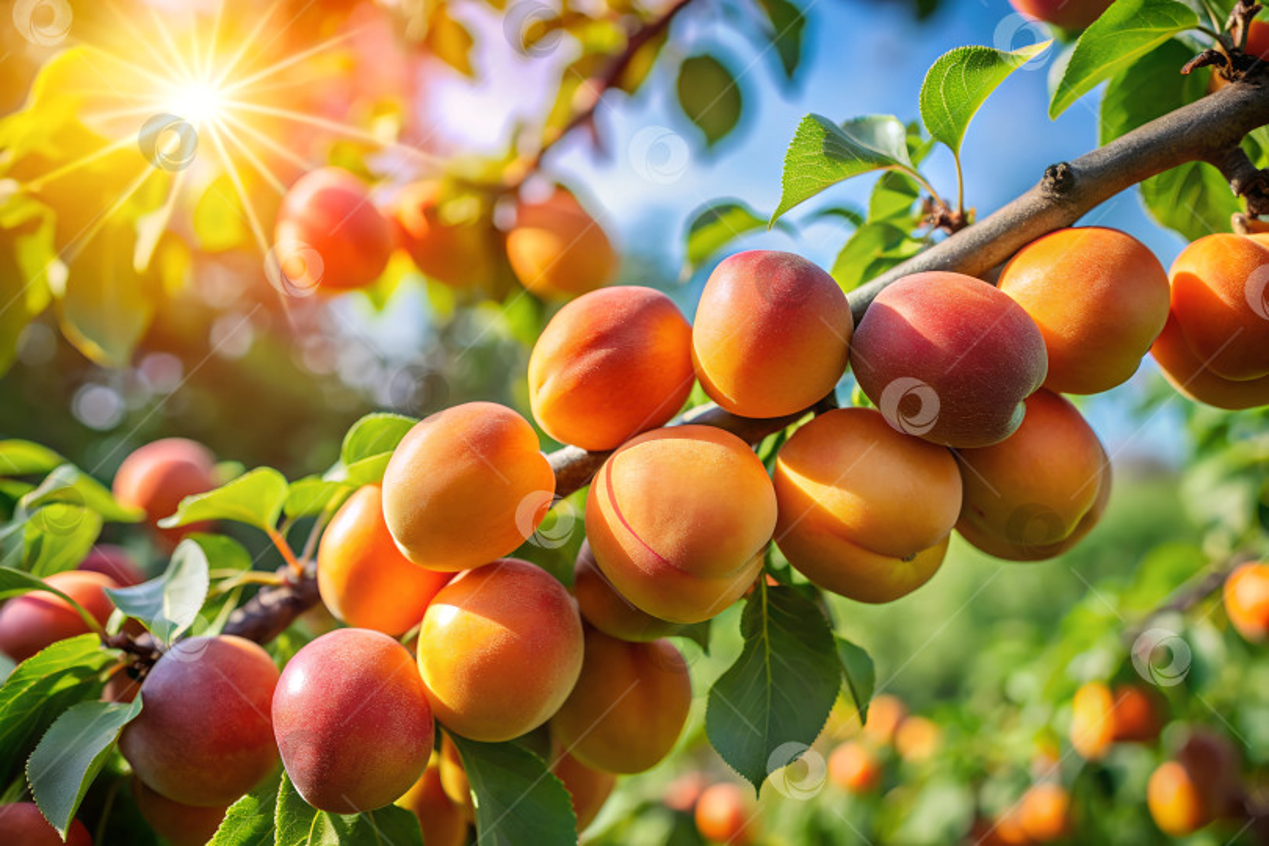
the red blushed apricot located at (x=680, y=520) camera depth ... 24 cm
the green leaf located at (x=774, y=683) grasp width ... 3 cm
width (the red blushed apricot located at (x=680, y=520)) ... 5 cm
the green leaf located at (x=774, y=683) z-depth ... 29 cm
